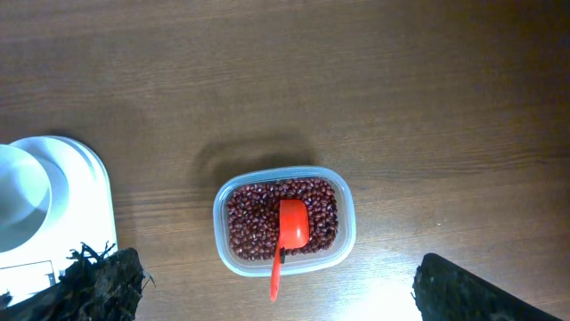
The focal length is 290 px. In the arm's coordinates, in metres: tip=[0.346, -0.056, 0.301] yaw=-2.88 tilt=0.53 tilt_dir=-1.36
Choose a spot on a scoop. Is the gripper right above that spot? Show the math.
Scoop: pixel (294, 217)
Where the gripper would land: (276, 210)
Error right in the image ~ 0.020 m
Error up in the image ~ -0.006 m
Image right, in the arm's axes = (cos(yaw), sin(yaw)) = (cos(-2.88), sin(-2.88)) = (-0.966, -0.259)
Image up, in the arm's axes = (-sin(yaw), cos(yaw)) = (0.259, -0.966)
Move = error right * image right + error up * image up = 0.020 * (-0.966, -0.259) + (-0.006) * (0.259, -0.966) = (-0.021, 0.001) m
Target = tip + move = (0.346, -0.056) + (-0.021, 0.001) = (0.325, -0.055) m
Length of the move = sqrt((-0.021)**2 + 0.001**2) = 0.021 m
Lined up (within 0.02 m)? 0.021 >= 0.02, so no
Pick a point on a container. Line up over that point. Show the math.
Container: pixel (301, 263)
Where the gripper would land: (276, 210)
Error right in the image ~ 0.029 m
Error up in the image ~ -0.059 m
Image right, in the arm's axes = (cos(yaw), sin(yaw)) = (cos(-2.88), sin(-2.88)) = (-0.966, -0.259)
Image up, in the arm's axes = (-sin(yaw), cos(yaw)) = (0.259, -0.966)
Move = error right * image right + error up * image up = 0.029 * (-0.966, -0.259) + (-0.059) * (0.259, -0.966) = (-0.043, 0.049) m
Target = tip + move = (0.346, -0.056) + (-0.043, 0.049) = (0.303, -0.007) m
Length of the move = sqrt((-0.043)**2 + 0.049**2) = 0.065 m
Already lined up (within 0.02 m)? 0.065 >= 0.02, so no
